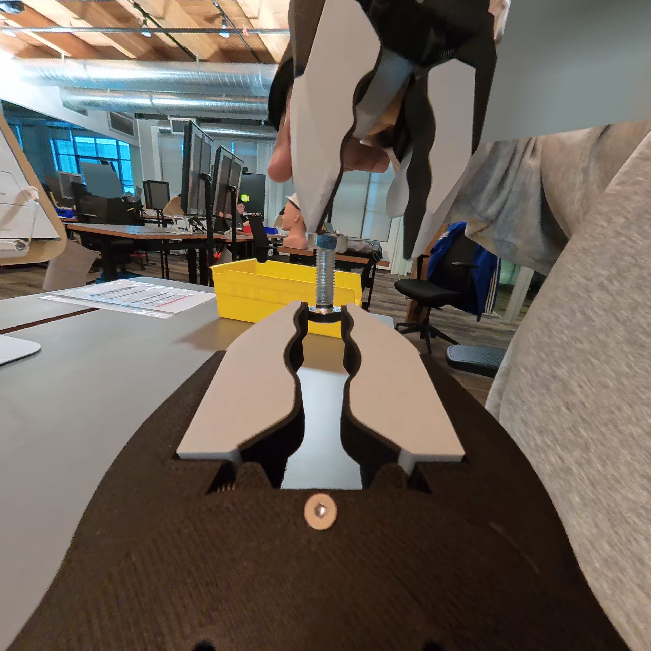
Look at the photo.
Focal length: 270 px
the spot at (x=453, y=426) range from camera - 7 cm
d(the spot at (x=421, y=330), the spot at (x=236, y=49)) - 522 cm
farther target (the spot at (x=315, y=532), the spot at (x=7, y=53)) - The spot at (x=7, y=53)
the spot at (x=236, y=49) observed depth - 426 cm
the spot at (x=87, y=360) z distance from camera - 36 cm
camera depth of the spot at (x=621, y=227) - 19 cm
